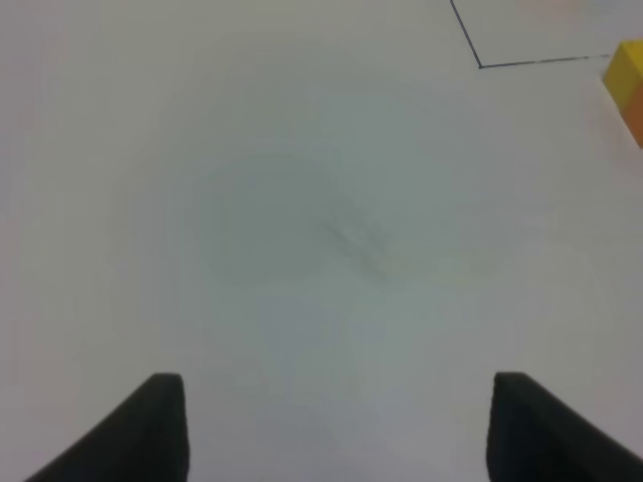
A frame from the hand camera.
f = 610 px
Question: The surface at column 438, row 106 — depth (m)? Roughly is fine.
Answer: The surface at column 438, row 106 sits about 0.49 m away.

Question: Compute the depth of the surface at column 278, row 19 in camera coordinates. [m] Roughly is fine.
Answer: It's roughly 0.55 m from the lens.

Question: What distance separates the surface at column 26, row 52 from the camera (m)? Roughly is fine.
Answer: It's roughly 0.52 m from the lens.

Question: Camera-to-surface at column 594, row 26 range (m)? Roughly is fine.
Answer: 0.54 m from the camera.

